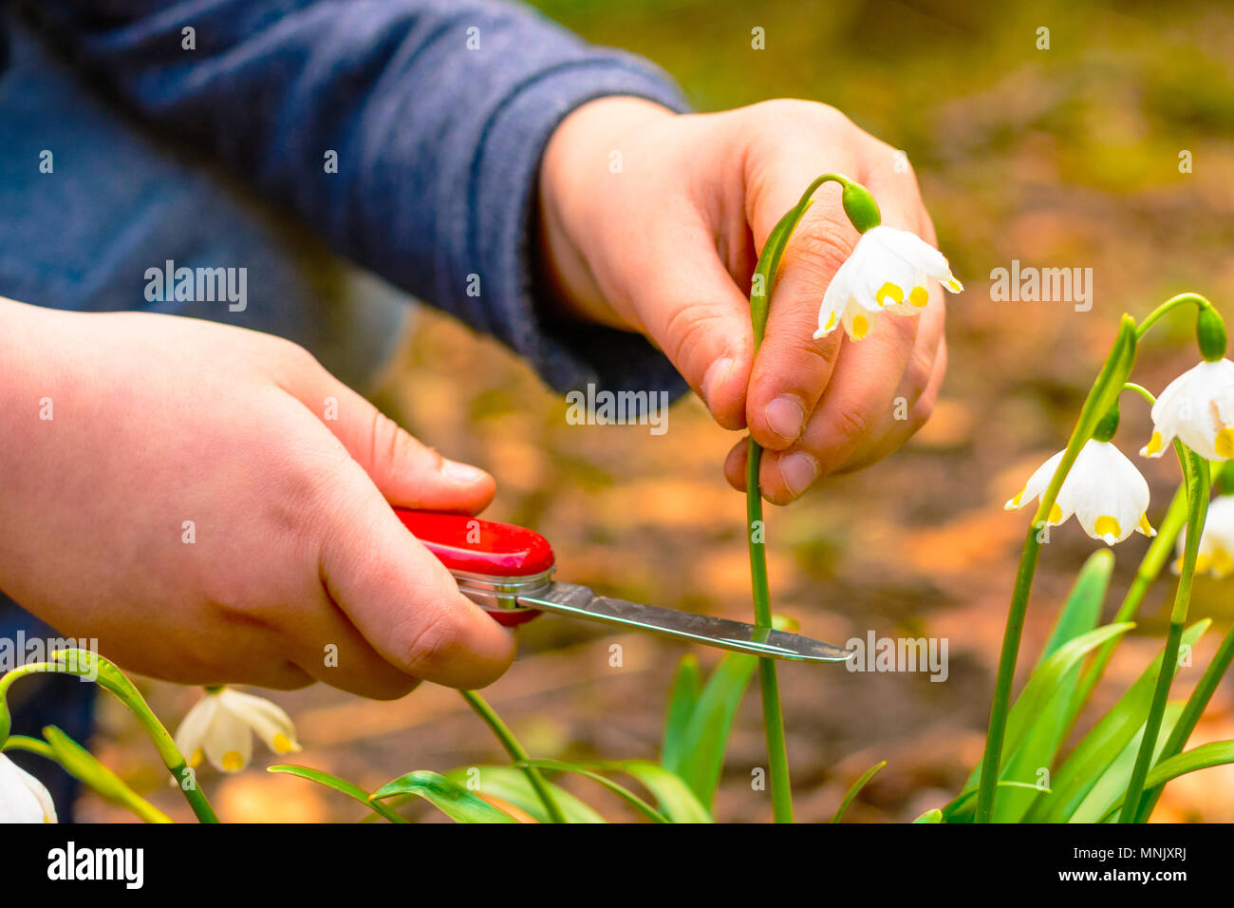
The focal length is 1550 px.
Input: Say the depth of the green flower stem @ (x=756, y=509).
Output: approximately 0.361 metres
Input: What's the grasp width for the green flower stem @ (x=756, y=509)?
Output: approximately 0.003 metres
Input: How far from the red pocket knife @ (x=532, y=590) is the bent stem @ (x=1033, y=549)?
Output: approximately 0.120 metres
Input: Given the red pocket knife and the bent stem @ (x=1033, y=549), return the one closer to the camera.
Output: the bent stem
